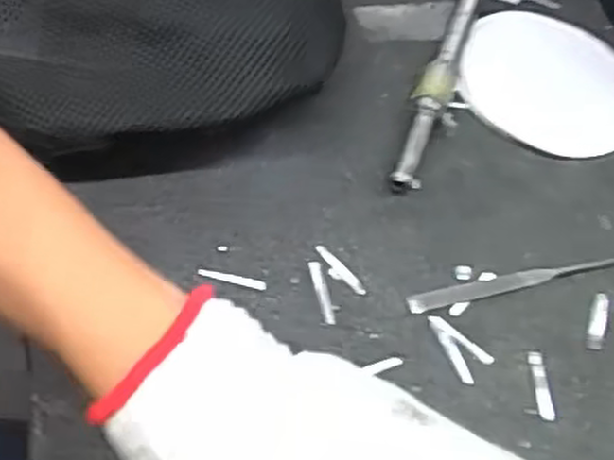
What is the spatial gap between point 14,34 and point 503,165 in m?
0.315

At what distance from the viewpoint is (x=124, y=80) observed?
0.402 metres

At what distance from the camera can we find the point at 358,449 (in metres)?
0.271

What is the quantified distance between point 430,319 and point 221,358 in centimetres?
18.4

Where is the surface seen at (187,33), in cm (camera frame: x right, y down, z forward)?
(-6.9, -11.5, 41.4)

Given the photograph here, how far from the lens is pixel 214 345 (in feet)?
0.918

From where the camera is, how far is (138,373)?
10.29 inches

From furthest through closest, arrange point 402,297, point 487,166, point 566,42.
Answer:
point 566,42 → point 487,166 → point 402,297

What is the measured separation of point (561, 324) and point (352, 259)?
11.9 cm

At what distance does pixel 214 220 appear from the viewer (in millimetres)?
431

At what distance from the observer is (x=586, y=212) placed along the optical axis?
1.609 ft

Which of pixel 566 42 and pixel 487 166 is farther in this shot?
pixel 566 42

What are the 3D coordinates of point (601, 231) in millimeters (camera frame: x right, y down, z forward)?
(171, -2, 485)

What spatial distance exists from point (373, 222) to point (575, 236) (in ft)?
0.398

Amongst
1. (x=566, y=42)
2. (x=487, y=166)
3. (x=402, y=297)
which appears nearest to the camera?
(x=402, y=297)

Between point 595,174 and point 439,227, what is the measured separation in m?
0.116

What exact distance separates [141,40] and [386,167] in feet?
0.562

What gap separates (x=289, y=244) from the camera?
43.7cm

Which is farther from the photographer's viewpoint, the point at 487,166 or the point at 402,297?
the point at 487,166

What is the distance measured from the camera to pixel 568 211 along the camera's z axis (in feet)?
1.605

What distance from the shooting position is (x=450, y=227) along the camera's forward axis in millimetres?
466

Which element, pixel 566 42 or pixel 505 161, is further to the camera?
pixel 566 42

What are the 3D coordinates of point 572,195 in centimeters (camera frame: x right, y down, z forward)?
(16.0, -2.4, 49.5)
